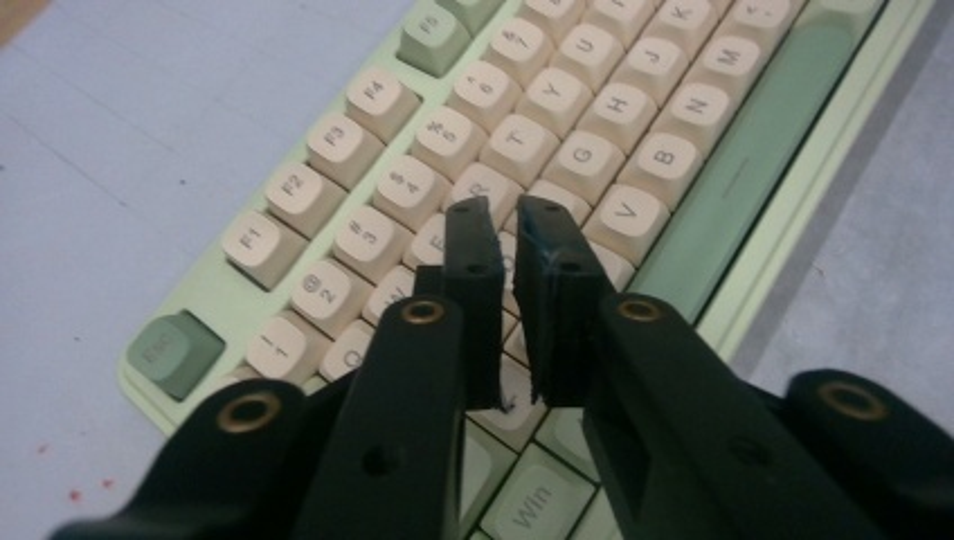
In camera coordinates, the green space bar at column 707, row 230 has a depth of 0.12 metres.
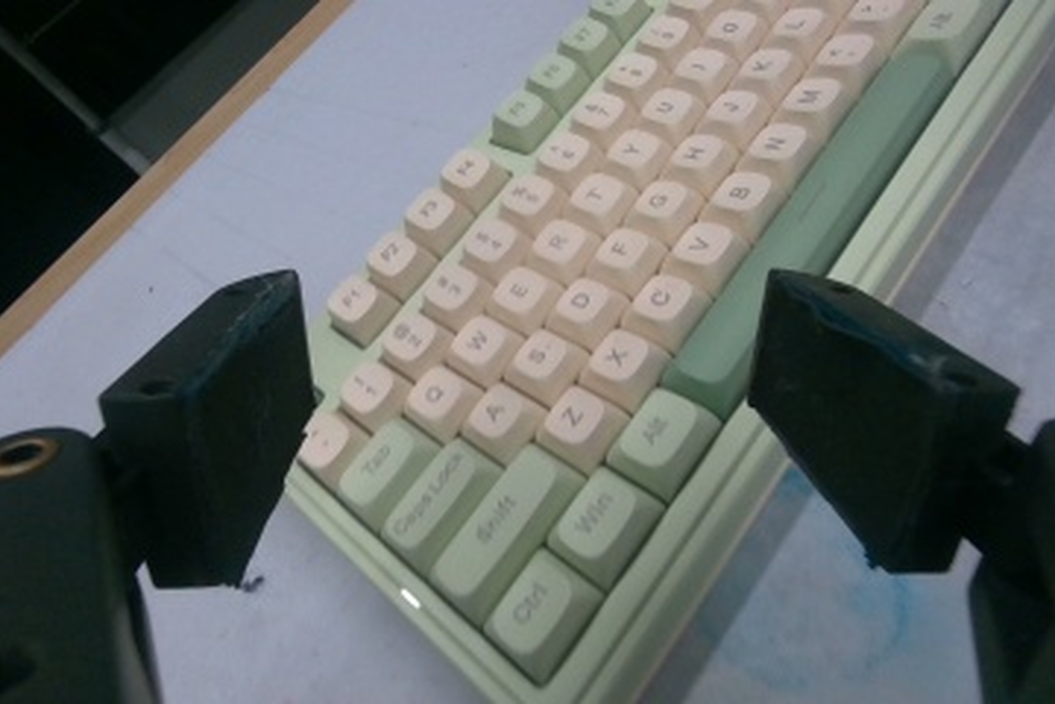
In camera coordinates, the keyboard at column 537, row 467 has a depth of 0.15 metres.
